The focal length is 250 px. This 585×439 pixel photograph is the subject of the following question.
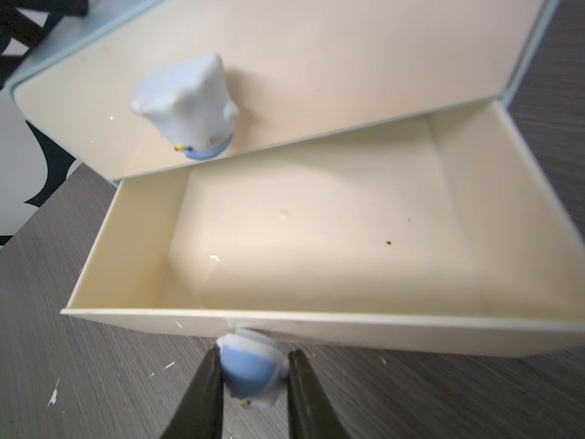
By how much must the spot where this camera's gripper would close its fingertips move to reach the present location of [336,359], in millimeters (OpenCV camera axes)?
(37, 28, 60)

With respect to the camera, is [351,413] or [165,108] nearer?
[165,108]

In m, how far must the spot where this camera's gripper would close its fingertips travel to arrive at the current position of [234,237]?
0.084

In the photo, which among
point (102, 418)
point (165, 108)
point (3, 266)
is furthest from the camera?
point (3, 266)

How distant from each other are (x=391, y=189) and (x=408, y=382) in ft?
0.325

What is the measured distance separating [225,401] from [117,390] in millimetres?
103

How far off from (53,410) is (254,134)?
0.943 ft

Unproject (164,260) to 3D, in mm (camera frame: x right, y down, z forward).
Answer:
(-93, 27, 166)

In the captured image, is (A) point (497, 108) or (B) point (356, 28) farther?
(A) point (497, 108)

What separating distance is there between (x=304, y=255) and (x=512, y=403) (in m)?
0.115

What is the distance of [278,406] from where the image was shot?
151mm

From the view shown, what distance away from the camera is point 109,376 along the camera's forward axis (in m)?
0.192

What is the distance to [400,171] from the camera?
151 mm

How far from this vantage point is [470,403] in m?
0.133

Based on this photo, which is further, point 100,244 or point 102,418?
point 102,418

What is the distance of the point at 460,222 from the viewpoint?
140 mm

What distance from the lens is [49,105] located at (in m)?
0.086

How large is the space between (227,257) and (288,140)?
8.6cm

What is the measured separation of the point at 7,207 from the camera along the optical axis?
374mm

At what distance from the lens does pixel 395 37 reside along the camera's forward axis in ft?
0.249

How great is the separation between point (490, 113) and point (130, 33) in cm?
13.1

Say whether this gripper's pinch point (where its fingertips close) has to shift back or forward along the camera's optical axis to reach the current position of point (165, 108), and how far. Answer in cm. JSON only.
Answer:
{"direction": "back", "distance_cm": 3.0}

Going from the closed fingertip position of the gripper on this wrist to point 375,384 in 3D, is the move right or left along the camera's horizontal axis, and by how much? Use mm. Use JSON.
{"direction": "right", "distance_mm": 57}

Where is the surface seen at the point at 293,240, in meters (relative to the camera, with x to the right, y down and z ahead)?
(-0.001, 0.012, 0.151)

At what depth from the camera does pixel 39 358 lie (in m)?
0.222

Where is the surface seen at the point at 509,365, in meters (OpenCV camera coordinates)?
(0.106, 0.067, 0.137)

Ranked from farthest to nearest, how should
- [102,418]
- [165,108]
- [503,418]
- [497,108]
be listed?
1. [102,418]
2. [503,418]
3. [497,108]
4. [165,108]
